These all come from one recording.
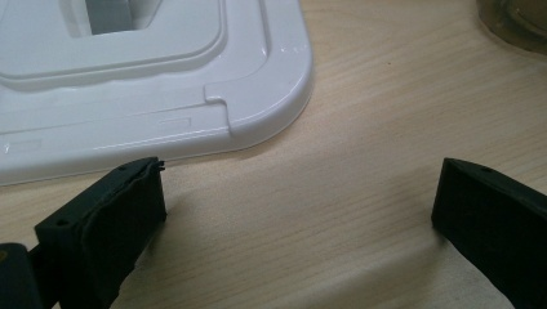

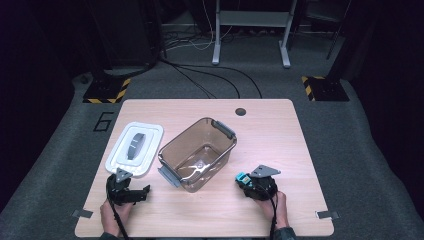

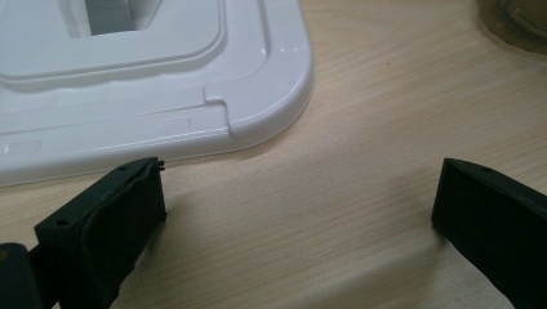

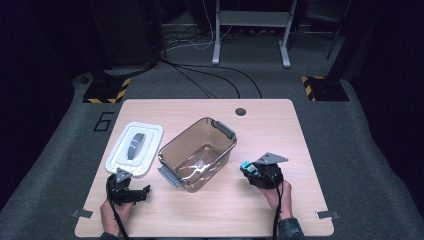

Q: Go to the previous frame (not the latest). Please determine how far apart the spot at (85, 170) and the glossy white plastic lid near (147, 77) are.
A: Approx. 4.4 cm
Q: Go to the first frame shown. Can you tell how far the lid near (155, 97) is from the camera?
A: Approx. 11.0 cm
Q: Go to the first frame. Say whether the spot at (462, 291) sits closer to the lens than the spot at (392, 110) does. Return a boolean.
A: True
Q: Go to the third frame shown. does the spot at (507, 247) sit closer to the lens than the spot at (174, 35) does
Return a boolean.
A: True
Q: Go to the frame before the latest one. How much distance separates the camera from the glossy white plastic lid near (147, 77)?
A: Approx. 11.7 cm
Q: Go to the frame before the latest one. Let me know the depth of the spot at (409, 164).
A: Approx. 10.8 cm
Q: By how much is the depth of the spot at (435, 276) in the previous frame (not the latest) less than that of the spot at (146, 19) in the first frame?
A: 3.6 cm
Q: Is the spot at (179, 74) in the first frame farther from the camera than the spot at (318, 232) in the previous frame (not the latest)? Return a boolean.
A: True
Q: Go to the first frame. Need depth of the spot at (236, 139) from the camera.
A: Approx. 10.4 cm
